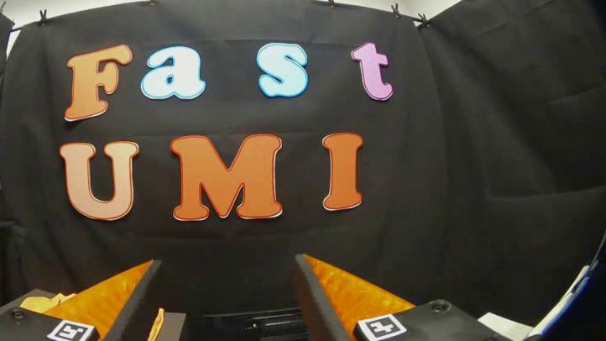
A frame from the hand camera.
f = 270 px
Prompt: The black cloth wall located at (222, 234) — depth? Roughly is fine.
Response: 90 cm

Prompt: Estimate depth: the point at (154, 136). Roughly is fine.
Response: 84 cm

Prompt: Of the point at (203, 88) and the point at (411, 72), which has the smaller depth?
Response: The point at (203, 88)

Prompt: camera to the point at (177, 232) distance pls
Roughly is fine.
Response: 86 cm

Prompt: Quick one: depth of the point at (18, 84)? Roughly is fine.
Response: 64 cm

